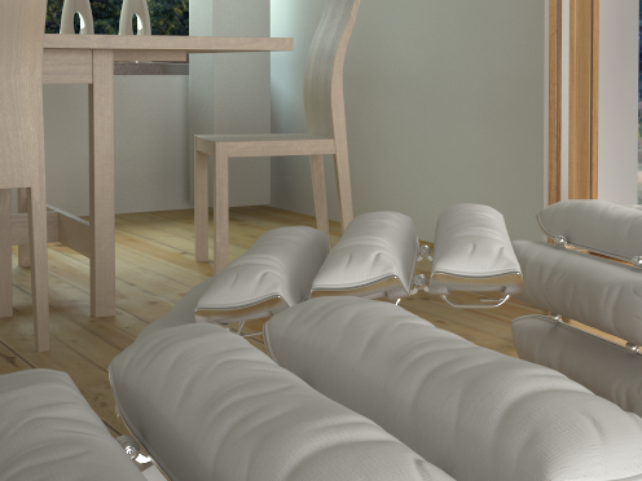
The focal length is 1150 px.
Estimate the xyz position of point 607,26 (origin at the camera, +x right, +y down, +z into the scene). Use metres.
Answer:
(0.99, -0.74, 3.87)

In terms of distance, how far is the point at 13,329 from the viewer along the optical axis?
3081 millimetres

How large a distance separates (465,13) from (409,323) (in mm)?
3203

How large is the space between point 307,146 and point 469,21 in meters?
0.83

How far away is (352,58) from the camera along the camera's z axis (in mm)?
4847

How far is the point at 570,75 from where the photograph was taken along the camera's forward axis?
292cm

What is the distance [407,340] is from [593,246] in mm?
1318

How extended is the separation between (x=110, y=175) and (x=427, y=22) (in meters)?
1.66

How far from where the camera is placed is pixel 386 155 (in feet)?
15.3

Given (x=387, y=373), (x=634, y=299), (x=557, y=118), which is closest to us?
(x=387, y=373)

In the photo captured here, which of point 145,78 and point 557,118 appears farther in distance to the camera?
point 145,78

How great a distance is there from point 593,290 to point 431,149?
2336mm

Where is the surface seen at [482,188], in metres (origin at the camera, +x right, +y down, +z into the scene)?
(0.58, -0.19, 4.12)

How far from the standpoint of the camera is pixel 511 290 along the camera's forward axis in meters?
1.57

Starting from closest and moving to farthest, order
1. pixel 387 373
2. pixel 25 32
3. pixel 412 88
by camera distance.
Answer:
pixel 387 373
pixel 25 32
pixel 412 88

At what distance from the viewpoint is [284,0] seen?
17.6ft

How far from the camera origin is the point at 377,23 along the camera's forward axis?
15.3 ft

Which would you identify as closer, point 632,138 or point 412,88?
point 632,138

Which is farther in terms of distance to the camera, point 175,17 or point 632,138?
point 175,17

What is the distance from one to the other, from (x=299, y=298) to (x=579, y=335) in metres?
0.80

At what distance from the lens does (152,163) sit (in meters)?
5.45

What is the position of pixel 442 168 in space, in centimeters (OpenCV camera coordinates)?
(46, -27, 433)

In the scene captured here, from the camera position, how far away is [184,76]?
5470 millimetres
